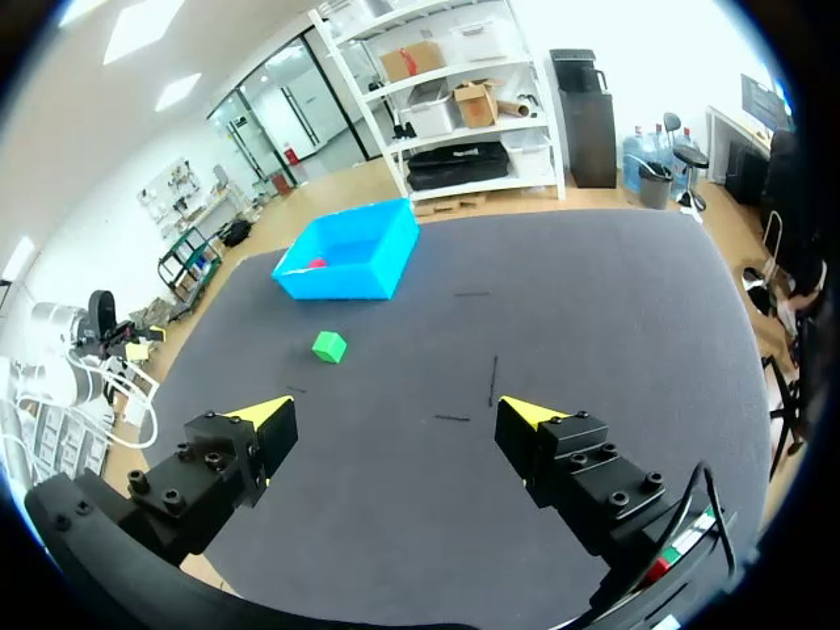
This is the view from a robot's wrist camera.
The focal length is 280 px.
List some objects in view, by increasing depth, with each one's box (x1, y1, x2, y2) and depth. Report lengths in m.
green cube: [312, 331, 346, 364], 0.350 m
blue plastic bin: [272, 198, 419, 299], 0.516 m
cardboard box: [454, 80, 500, 129], 1.208 m
white metal shelf: [387, 114, 547, 154], 1.255 m
white metal shelf: [410, 175, 556, 201], 1.594 m
black bag: [407, 142, 508, 190], 1.713 m
black bag: [219, 219, 252, 248], 3.596 m

